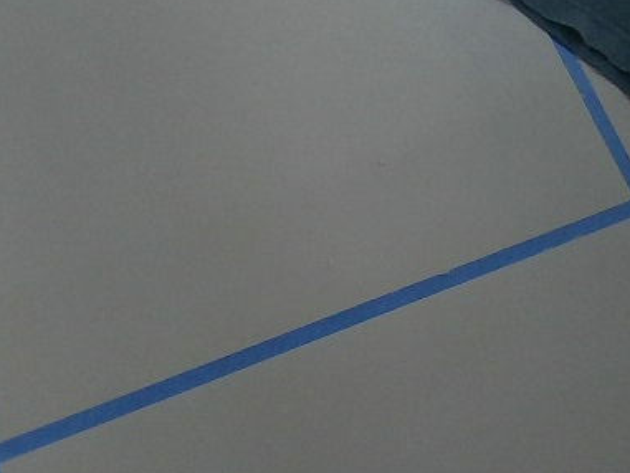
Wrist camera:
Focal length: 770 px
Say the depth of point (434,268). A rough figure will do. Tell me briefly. The camera is 46 centimeters from point (434,268).
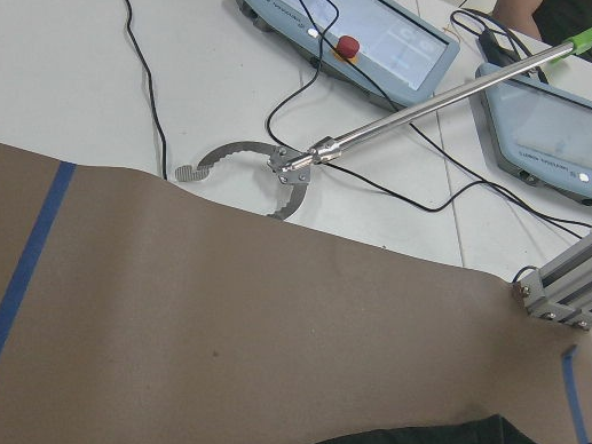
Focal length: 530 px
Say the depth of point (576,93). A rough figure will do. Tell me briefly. The camera is 96 centimeters from point (576,93).
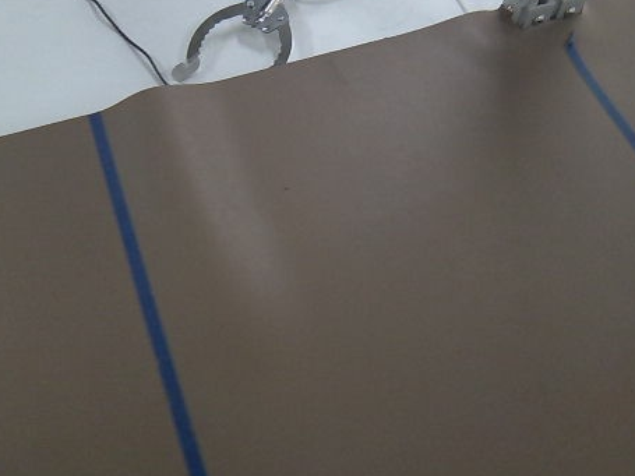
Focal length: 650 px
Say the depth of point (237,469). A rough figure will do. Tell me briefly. The camera is 41 centimeters from point (237,469).
